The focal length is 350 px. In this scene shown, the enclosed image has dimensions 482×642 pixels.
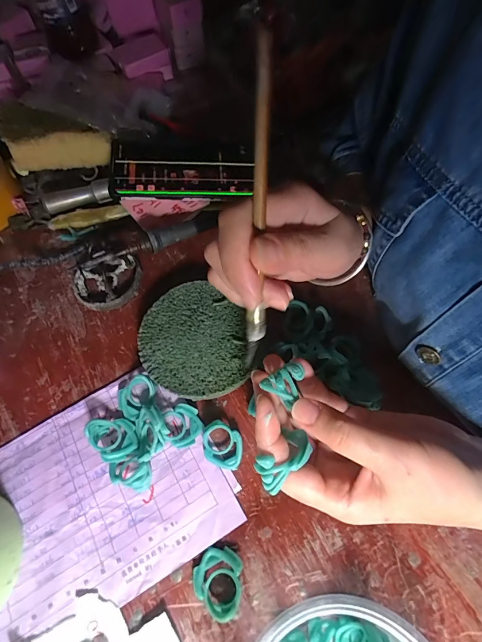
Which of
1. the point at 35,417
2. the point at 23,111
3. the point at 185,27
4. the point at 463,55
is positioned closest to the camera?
the point at 463,55

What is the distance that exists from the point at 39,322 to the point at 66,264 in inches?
2.76

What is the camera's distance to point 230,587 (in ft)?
0.774

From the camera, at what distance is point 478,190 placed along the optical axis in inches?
8.10

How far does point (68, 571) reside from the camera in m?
0.243

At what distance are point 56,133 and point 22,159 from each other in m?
0.049

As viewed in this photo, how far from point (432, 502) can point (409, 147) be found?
8.51 inches

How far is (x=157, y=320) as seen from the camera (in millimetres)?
308

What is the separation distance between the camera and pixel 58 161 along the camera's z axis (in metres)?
0.400

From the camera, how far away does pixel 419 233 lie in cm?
23.2

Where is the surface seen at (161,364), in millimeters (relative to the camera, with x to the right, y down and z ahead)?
(-67, 36, 289)

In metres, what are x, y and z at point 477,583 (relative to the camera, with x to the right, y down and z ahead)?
(0.158, 0.175, 0.233)

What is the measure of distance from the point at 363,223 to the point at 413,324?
0.082 metres

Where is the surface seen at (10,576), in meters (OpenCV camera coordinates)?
(-0.160, 0.177, 0.238)

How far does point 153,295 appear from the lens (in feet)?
1.160

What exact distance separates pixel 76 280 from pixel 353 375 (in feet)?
0.919

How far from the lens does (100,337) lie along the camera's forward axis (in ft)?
1.078

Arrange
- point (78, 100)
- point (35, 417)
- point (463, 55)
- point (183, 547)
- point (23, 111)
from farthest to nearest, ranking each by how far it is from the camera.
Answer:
point (78, 100)
point (23, 111)
point (35, 417)
point (183, 547)
point (463, 55)

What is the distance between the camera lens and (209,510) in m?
0.257

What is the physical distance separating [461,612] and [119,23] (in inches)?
30.97

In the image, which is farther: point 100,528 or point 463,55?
point 100,528

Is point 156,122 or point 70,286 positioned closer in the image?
point 70,286

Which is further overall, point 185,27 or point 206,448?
point 185,27
